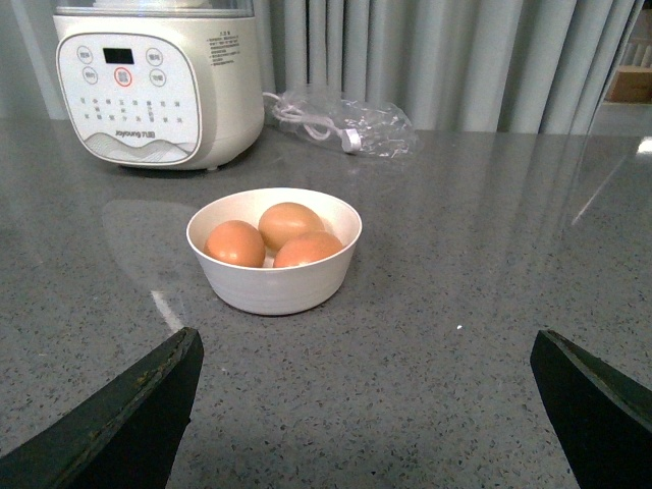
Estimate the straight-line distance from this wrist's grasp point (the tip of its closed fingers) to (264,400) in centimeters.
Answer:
13.0

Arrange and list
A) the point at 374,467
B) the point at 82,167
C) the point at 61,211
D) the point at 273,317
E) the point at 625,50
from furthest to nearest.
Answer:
the point at 625,50, the point at 82,167, the point at 61,211, the point at 273,317, the point at 374,467

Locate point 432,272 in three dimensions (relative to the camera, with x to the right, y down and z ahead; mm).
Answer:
(82, 18, 315)

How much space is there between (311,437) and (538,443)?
108 millimetres

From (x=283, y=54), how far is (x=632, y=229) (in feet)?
1.77

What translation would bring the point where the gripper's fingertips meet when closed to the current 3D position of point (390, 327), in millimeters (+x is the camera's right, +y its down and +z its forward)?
(33, 27, 160)

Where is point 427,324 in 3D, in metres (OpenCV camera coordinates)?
(0.065, 0.049, 0.263)

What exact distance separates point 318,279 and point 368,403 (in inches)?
3.09

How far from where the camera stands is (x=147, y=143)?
438 mm

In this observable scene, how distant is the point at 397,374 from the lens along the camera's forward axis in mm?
227

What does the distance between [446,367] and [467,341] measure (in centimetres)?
2.8

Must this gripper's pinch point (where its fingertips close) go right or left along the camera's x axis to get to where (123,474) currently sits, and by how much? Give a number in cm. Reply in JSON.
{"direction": "left", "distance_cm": 4.3}

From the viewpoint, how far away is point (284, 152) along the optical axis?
565 millimetres

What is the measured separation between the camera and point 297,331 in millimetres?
256

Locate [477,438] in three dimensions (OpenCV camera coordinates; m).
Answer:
(0.072, 0.091, 0.193)

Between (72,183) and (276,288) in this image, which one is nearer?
(276,288)

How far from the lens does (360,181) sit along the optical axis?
1.567ft

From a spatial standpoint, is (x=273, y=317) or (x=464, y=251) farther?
(x=464, y=251)

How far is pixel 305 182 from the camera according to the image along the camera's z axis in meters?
0.47

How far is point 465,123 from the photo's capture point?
0.71m

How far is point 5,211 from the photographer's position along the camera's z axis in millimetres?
398

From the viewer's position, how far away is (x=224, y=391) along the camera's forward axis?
21.5 cm

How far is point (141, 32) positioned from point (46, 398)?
0.34 m

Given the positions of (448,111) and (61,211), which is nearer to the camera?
(61,211)

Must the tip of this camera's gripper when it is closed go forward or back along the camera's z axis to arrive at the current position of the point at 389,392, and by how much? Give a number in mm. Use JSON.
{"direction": "forward", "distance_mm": 115}

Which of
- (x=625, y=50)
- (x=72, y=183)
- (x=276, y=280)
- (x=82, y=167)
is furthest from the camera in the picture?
(x=625, y=50)

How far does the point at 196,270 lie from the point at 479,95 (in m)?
0.58
